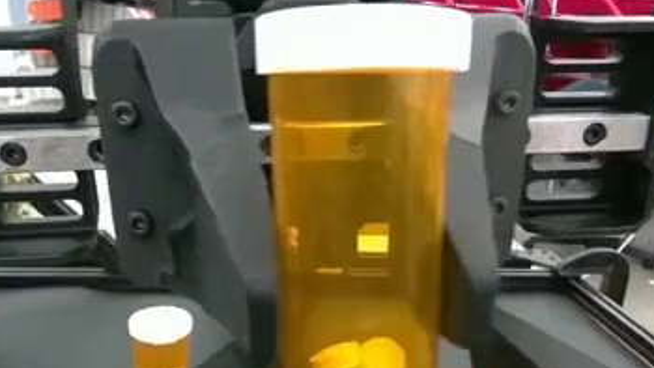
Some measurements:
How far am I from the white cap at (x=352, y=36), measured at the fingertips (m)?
Estimated at 0.056 m.
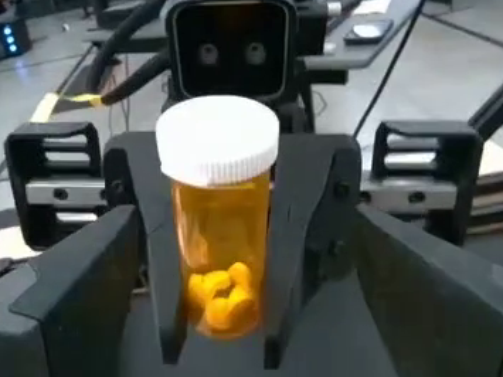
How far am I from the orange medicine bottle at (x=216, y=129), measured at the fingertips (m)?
Estimated at 0.028 m.
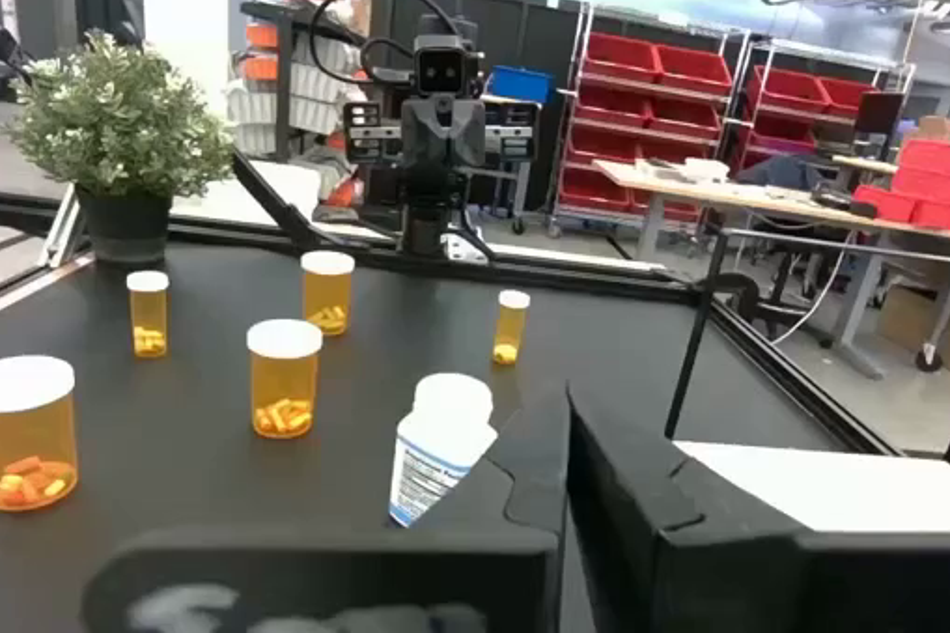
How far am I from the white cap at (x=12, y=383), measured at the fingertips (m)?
Estimated at 0.307 m.
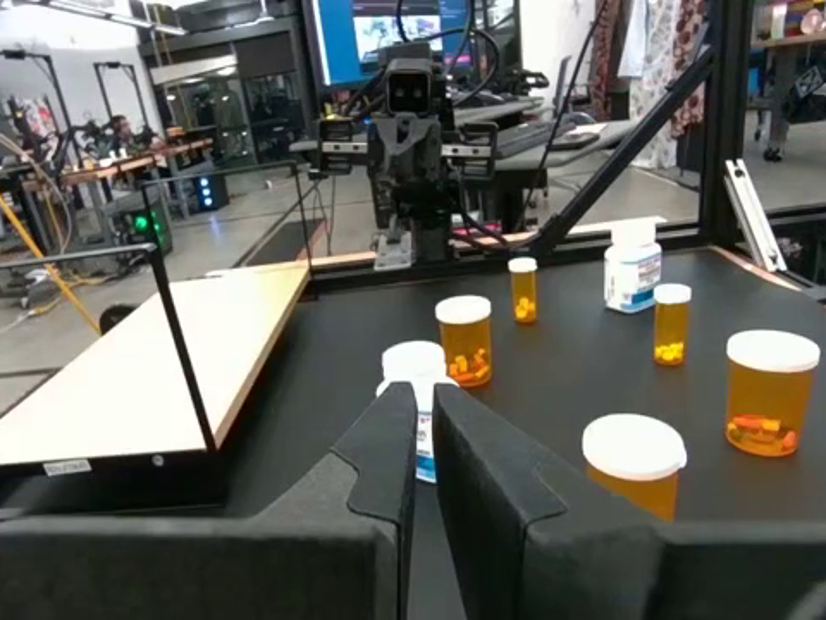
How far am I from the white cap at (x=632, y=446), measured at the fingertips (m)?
Estimated at 0.196 m.
